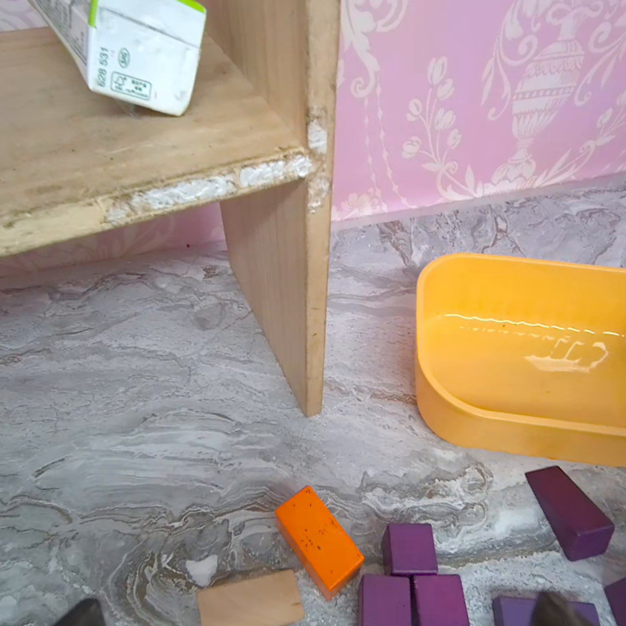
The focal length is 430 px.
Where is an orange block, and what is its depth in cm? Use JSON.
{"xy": [317, 539], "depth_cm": 27.8}
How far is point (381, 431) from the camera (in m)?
0.358
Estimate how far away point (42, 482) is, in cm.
32.6
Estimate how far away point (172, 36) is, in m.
0.182
